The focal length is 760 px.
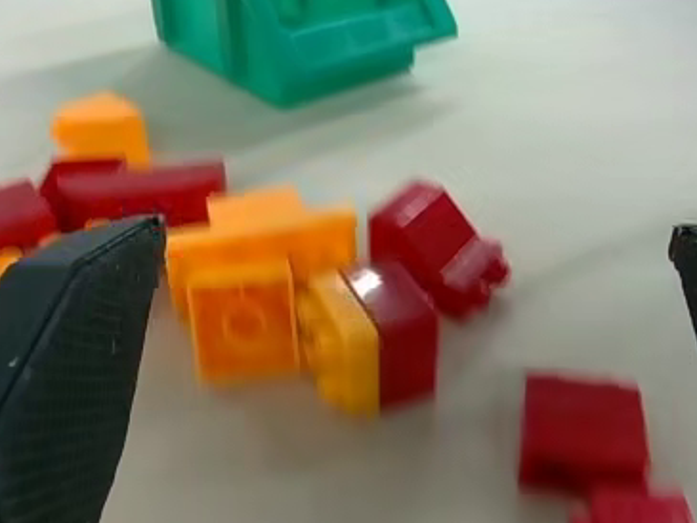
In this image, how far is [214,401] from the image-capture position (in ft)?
0.727

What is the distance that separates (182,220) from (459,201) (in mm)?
112

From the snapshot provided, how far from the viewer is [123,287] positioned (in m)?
0.087

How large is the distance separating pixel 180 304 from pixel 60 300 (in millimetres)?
172

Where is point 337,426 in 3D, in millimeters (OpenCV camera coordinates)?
(-3, 45, 214)

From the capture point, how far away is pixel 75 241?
8.7 centimetres

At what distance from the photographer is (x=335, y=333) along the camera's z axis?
0.693ft

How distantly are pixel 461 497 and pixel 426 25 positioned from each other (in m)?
0.322

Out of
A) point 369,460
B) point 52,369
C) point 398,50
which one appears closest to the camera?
point 52,369

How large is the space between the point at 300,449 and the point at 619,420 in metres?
0.084

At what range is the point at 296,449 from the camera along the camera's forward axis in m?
0.206

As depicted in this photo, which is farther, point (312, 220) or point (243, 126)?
point (243, 126)

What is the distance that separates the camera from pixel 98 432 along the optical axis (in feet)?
0.259

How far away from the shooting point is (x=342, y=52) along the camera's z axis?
1.353 feet

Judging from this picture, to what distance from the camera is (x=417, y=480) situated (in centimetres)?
19.8

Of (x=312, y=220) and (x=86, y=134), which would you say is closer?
(x=312, y=220)

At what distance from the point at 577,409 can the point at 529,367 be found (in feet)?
0.097

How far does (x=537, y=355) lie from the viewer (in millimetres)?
234

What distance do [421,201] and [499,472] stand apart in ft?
0.306

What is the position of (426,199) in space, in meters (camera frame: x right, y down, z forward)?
(0.027, -0.021, 0.254)

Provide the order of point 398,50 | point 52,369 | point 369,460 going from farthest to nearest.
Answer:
point 398,50 → point 369,460 → point 52,369

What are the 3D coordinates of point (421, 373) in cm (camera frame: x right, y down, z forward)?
(2.1, 3.2, 21.9)

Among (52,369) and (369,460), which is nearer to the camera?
(52,369)
